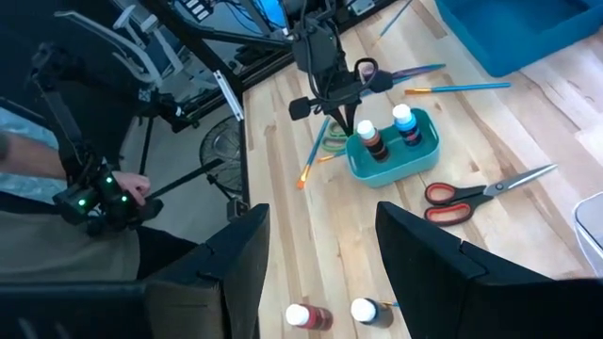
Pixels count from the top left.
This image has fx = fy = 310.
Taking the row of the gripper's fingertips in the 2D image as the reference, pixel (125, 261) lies below it.
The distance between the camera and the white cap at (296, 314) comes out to 43 cm.
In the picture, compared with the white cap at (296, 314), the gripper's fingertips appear higher.
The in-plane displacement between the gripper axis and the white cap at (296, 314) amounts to 2 cm left and 29 cm down.
